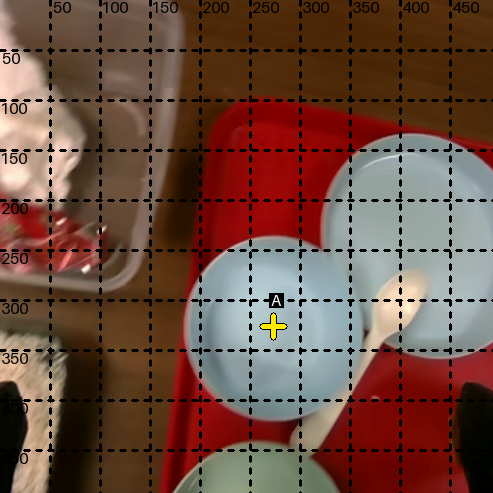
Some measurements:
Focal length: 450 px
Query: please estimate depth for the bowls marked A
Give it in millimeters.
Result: 333 mm
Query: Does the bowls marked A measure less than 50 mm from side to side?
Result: nope
